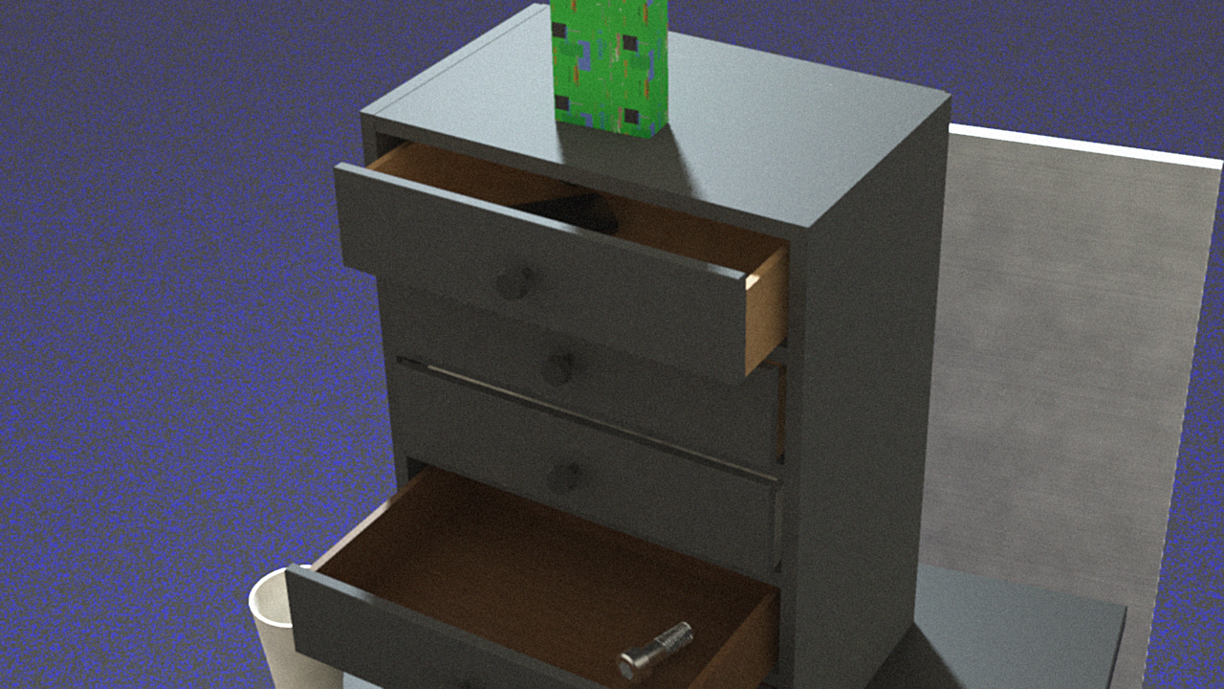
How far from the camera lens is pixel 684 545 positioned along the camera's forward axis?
1730 millimetres

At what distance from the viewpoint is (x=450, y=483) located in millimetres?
1939

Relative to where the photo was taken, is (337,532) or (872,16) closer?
(337,532)

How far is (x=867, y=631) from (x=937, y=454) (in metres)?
0.584

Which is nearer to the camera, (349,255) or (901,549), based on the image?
(349,255)

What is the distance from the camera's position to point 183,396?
4.093 metres

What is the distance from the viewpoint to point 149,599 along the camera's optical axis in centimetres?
353.7

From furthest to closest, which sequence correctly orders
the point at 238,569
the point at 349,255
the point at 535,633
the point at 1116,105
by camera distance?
the point at 1116,105, the point at 238,569, the point at 535,633, the point at 349,255

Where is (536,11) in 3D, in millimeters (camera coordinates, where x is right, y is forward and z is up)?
(-71, 1887, 315)

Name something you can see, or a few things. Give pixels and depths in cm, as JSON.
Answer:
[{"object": "bolt", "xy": [651, 654], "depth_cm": 174.9}]

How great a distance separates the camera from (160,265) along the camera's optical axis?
179.53 inches

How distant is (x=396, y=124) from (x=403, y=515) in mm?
393

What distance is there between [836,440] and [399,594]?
0.453m

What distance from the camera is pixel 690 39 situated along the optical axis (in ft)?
5.980

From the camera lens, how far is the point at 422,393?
5.965 feet

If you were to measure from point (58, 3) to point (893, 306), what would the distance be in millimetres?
4703

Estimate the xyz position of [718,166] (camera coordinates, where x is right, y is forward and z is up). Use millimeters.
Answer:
(86, 1606, 143)

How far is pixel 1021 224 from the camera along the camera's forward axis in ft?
7.360
